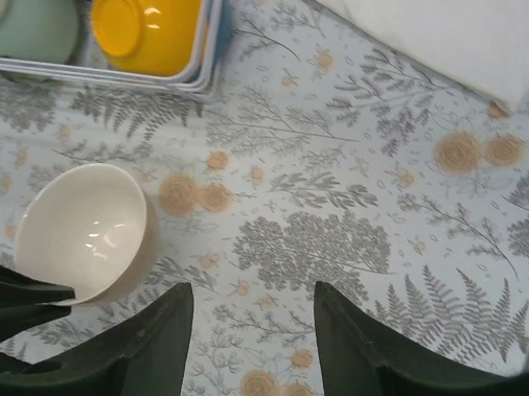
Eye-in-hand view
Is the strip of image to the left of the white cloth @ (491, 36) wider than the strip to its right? yes
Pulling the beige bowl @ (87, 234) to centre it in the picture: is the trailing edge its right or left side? left
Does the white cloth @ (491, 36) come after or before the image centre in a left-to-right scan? after
